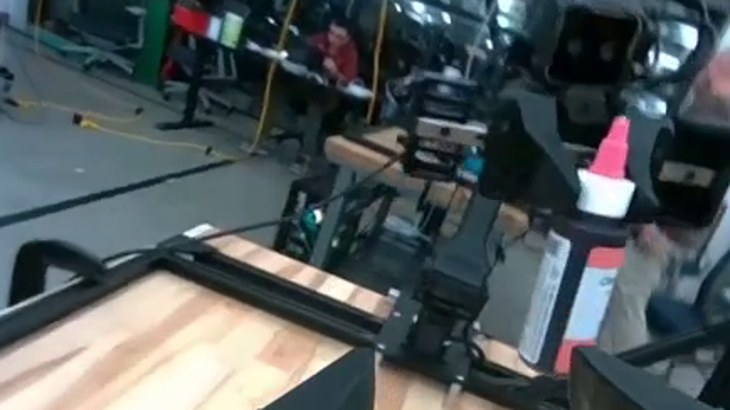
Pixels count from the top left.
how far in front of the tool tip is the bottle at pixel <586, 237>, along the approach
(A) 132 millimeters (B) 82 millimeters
(A) 132 millimeters
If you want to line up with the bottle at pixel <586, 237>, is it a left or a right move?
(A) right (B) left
(A) right
